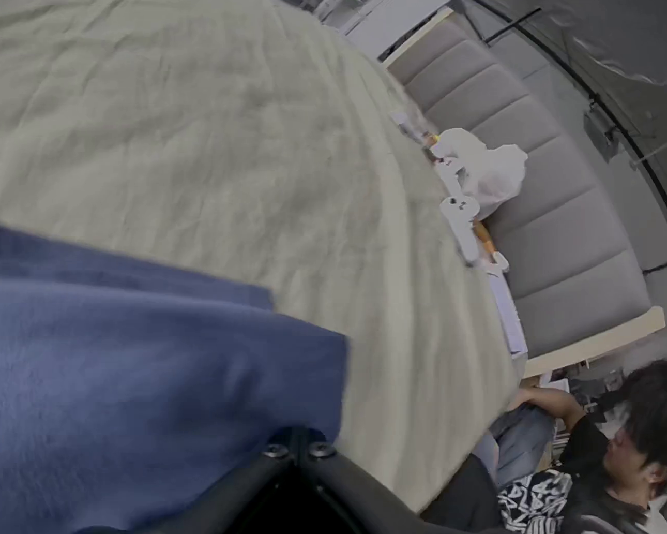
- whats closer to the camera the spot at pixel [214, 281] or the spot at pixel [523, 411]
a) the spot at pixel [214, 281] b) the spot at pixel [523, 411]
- a) the spot at pixel [214, 281]
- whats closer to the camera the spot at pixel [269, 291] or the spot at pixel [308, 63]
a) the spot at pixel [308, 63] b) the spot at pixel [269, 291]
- b) the spot at pixel [269, 291]
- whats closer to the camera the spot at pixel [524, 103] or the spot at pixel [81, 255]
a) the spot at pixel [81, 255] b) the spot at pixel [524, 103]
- a) the spot at pixel [81, 255]
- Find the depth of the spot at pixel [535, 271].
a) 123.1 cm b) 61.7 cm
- b) 61.7 cm
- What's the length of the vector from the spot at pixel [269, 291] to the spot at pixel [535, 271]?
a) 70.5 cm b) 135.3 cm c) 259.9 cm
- a) 70.5 cm
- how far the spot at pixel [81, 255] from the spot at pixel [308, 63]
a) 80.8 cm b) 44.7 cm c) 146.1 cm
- b) 44.7 cm
